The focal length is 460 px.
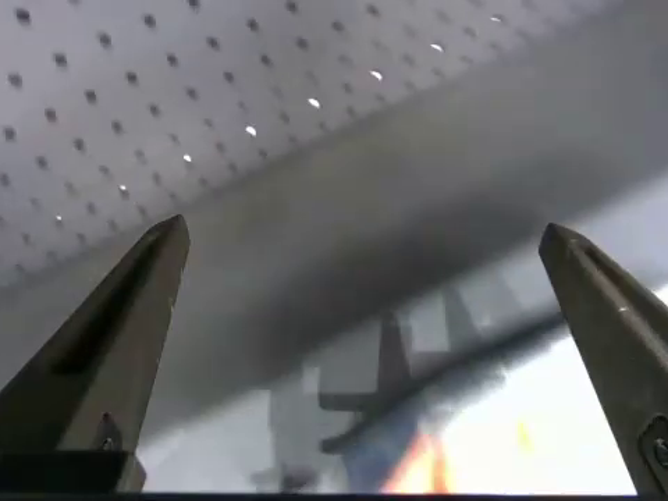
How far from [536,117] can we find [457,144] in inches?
2.40

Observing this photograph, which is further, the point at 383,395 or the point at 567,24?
the point at 567,24

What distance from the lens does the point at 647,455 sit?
0.084 metres

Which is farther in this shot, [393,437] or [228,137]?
[228,137]

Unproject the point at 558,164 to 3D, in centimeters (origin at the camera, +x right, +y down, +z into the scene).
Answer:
(15.6, -5.9, 32.0)

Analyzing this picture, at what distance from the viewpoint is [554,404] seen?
0.247m

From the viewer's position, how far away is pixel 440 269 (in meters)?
0.300

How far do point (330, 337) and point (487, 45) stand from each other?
0.883 feet

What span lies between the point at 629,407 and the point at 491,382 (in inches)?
6.98

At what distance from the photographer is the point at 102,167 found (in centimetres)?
33.0

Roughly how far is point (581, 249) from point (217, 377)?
239 mm

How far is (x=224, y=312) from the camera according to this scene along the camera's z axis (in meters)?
0.315

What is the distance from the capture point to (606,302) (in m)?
0.097

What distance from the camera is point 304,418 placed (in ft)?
0.882

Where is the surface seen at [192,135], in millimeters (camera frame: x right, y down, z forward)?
(-104, -84, 339)

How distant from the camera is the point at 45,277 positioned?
14.21 inches

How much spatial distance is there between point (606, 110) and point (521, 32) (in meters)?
0.098

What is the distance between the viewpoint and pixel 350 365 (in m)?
0.280

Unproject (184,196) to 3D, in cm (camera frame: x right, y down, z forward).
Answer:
(-12.1, -4.3, 37.1)

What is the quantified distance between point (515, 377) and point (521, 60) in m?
0.260
